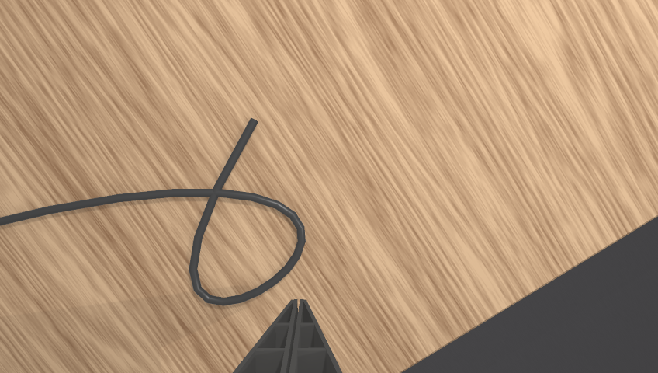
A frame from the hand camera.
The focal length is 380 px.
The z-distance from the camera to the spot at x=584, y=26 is 19 cm.
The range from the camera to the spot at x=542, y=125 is 19 cm.
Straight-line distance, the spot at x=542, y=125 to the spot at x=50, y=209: 26 cm.
